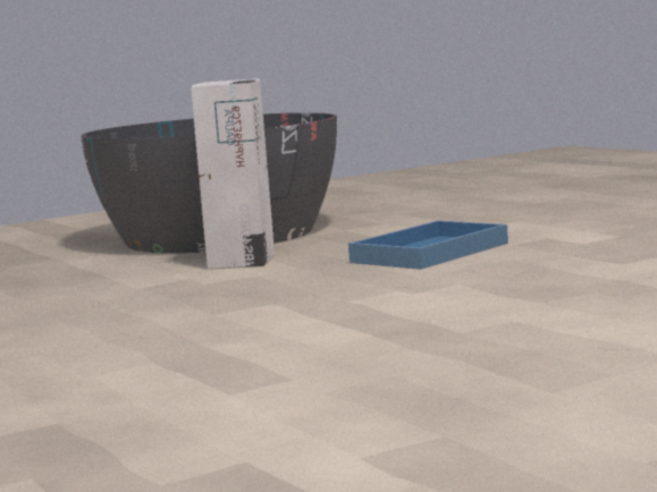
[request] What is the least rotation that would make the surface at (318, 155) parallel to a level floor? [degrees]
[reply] 79
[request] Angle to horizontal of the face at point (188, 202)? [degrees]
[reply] 72
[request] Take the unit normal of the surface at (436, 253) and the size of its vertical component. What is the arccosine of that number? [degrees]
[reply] 90
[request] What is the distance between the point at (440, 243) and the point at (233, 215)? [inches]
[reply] 4
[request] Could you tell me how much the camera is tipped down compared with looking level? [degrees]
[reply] 10
